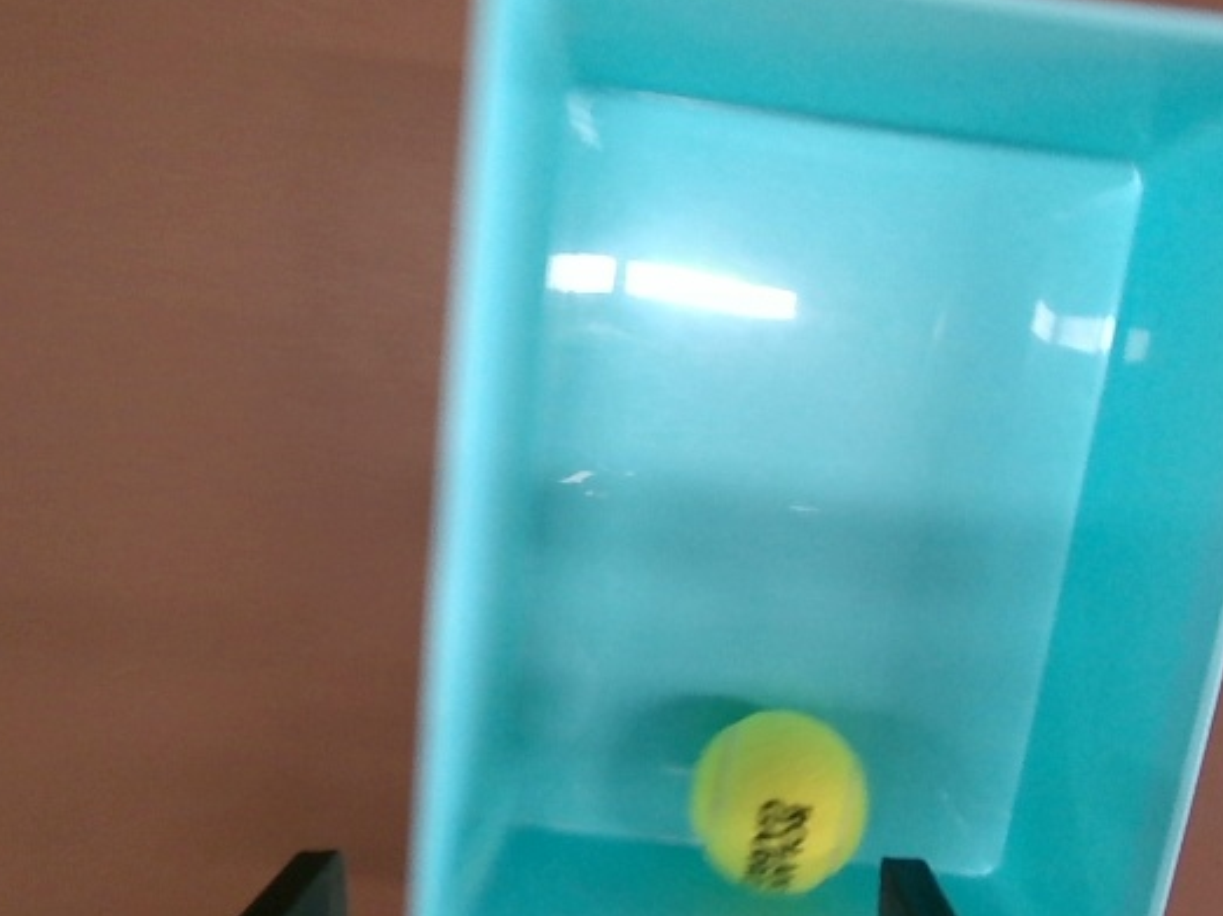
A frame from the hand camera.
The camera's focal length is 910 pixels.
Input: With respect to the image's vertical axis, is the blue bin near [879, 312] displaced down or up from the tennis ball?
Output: Up.
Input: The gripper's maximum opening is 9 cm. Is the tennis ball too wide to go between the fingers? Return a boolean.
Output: False
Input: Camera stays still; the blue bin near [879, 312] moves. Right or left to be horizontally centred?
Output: Left.
